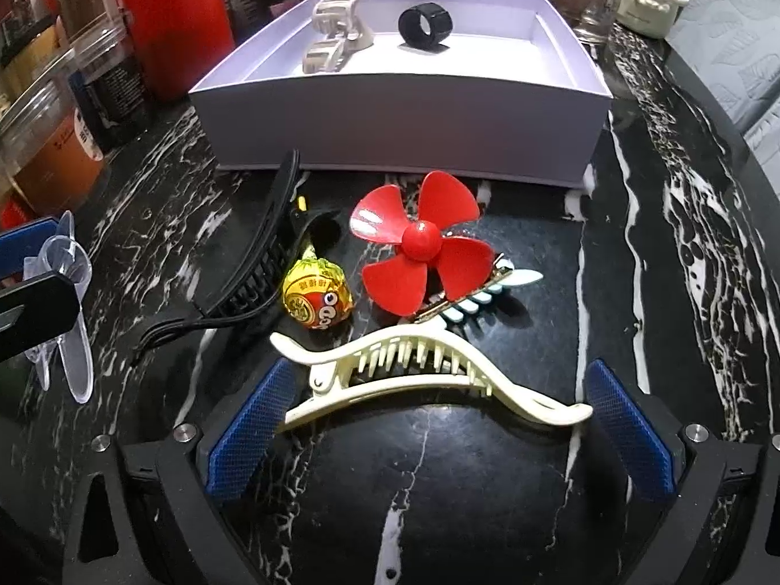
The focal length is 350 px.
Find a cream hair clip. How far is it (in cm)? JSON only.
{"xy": [432, 377], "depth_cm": 11.5}
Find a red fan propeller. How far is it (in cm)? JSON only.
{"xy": [421, 246], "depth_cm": 12.2}
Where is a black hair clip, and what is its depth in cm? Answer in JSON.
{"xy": [261, 251], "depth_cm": 12.4}
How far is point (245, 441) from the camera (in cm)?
7.0
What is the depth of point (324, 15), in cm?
22.8
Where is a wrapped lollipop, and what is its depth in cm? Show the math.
Position in the image: (316, 294)
Edges: (289, 269), (346, 318)
Apparent size = sqrt((346 - 289)^2 + (318 - 269)^2) = 75 px
Actual size: about 2.7 cm
Distance = focal length * actual size / apparent size = 350 * 2.7 / 75 = 12.6 cm
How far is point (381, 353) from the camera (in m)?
0.11
